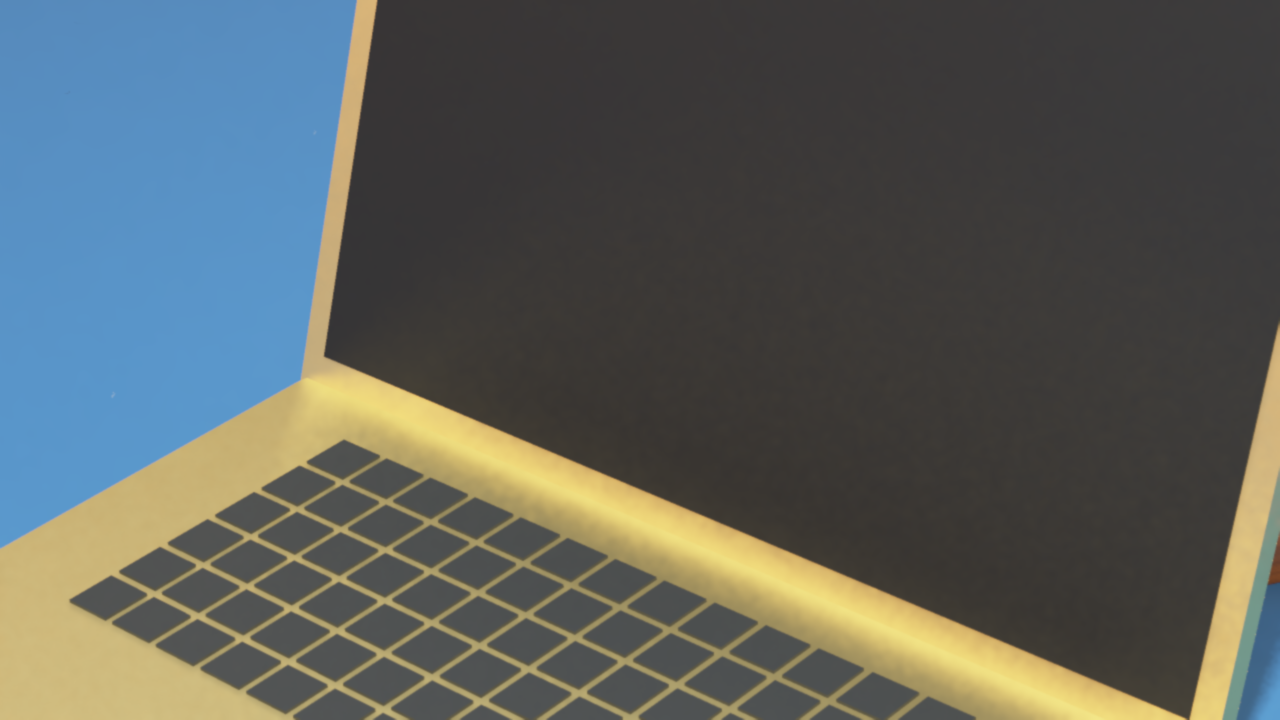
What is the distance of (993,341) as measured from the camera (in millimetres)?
902

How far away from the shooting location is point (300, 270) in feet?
3.827

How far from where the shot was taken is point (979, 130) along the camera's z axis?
0.899 meters

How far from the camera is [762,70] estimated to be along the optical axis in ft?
3.098

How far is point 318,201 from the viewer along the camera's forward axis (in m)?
1.213

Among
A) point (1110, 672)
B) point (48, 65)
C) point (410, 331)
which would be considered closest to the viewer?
point (1110, 672)

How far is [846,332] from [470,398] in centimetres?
14.7

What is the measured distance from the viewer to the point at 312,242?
3.886ft

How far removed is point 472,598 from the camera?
0.959 meters

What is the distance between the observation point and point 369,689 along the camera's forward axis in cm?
92.1

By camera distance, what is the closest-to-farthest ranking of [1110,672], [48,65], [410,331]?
[1110,672] < [410,331] < [48,65]

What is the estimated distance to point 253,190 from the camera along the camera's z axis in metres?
1.223

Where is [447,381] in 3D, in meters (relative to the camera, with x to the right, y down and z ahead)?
(-0.060, 0.007, 1.035)

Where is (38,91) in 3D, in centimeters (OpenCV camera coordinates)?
(-23.6, -10.6, 131.1)

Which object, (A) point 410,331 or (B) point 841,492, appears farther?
(A) point 410,331

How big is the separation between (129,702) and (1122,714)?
0.893 feet

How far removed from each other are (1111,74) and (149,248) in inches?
17.20

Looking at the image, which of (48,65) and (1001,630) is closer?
(1001,630)

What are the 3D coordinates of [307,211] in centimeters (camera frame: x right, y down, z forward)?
(-12.0, -5.4, 120.6)

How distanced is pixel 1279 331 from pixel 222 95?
1.851ft

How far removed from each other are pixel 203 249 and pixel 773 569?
314 mm

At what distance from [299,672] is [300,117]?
39.1 centimetres
